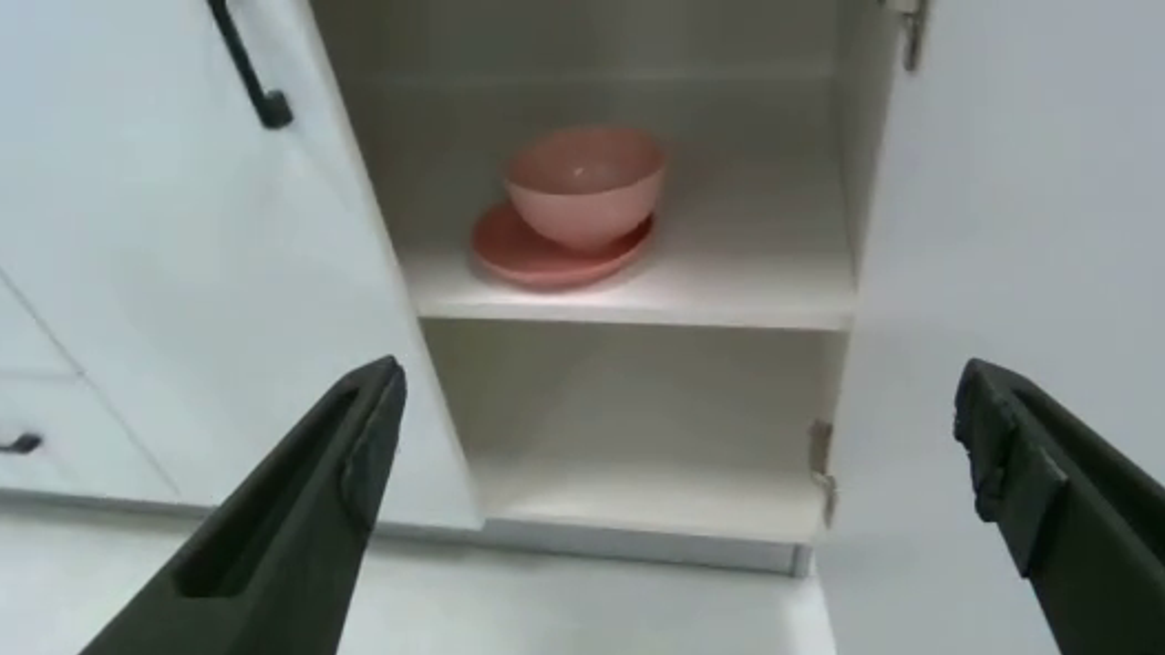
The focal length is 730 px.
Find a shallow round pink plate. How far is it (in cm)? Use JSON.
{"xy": [517, 253], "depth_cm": 62.3}
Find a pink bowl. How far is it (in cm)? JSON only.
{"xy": [585, 175], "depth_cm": 65.7}
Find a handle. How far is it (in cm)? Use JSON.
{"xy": [271, 102], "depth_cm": 47.0}
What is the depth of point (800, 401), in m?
0.85
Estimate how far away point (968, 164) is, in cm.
35.4
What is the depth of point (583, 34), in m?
0.90
